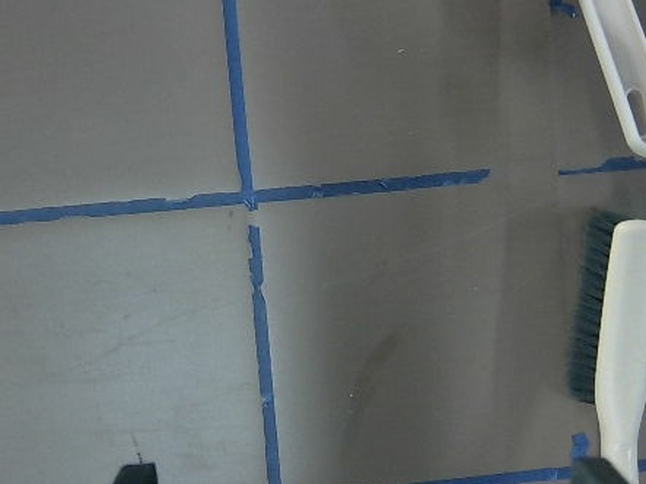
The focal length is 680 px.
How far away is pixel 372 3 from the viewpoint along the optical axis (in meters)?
0.504

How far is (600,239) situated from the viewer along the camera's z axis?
0.525 meters

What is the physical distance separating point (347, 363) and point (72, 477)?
0.231 meters

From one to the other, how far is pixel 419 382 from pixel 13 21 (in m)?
0.409

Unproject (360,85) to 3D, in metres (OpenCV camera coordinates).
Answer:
(0.028, -0.118, 0.508)

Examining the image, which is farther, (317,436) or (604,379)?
(317,436)

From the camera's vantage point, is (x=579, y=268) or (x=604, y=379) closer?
(x=604, y=379)

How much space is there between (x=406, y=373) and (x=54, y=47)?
36.3cm

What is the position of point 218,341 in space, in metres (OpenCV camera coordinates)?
(-0.081, 0.077, 0.519)

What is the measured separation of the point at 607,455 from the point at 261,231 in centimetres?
30.5

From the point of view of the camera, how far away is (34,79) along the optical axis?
0.497 m

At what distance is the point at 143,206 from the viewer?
0.508 metres

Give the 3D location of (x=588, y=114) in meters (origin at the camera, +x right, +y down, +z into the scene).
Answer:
(0.201, -0.097, 0.517)

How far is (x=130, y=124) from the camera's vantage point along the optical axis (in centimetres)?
50.3

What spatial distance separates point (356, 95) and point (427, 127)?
0.194 ft

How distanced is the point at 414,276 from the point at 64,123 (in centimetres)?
28.8

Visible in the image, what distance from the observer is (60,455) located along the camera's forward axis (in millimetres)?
520

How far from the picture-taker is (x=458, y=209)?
20.42 inches

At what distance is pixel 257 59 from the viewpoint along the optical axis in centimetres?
50.3

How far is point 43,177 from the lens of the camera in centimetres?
50.3
